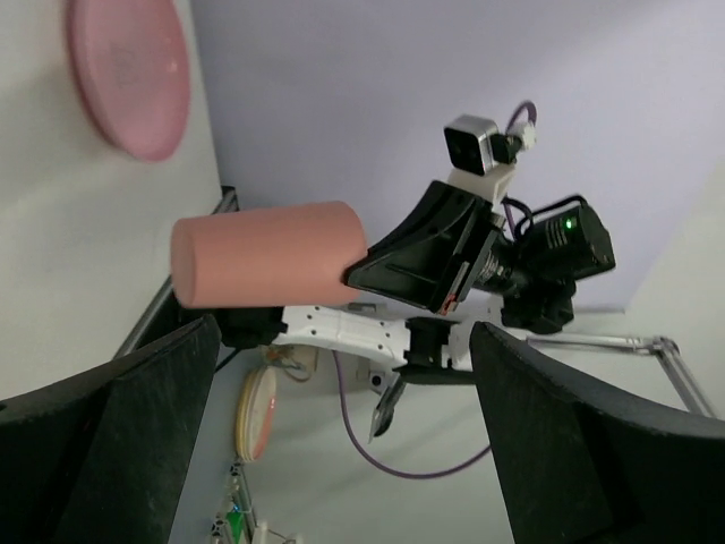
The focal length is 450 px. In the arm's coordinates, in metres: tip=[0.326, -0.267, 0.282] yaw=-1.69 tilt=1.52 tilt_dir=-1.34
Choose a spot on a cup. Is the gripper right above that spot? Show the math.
Cup: at (266, 252)
Where the gripper would land: left of the image
Offset right in the image ≈ 0.148 m
Offset up in the image ≈ -0.052 m
Image right, in the arm's axes = (cos(yaw), sin(yaw)) = (cos(-1.69), sin(-1.69)) = (-0.119, -0.993)
Image up, in the arm's axes = (-sin(yaw), cos(yaw)) = (0.993, -0.119)
Move = offset right * image right + offset up * image up = 0.148 * (-0.119, -0.993) + (-0.052) * (0.993, -0.119) = (-0.069, -0.141) m
Goal = tip + move = (0.326, -0.267) + (-0.069, -0.141) = (0.257, -0.408) m
Length of the move = sqrt((-0.069)^2 + (-0.141)^2) = 0.157 m
Lined up (within 0.02 m)? 0.157 >= 0.02, so no
